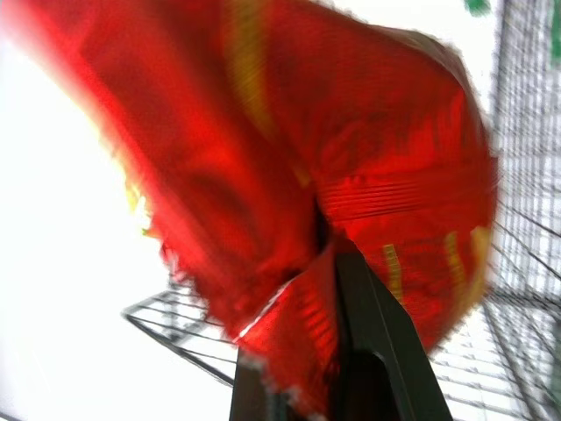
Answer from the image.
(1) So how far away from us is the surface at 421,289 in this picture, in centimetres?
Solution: ~12.2 centimetres
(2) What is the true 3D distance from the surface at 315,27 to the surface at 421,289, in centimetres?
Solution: ~9.2 centimetres
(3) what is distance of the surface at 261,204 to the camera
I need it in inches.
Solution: ~2.6 inches
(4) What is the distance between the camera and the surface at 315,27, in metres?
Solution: ~0.086 metres
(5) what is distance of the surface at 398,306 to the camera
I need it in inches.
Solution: ~2.9 inches
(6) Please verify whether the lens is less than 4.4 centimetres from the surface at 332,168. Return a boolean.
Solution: false
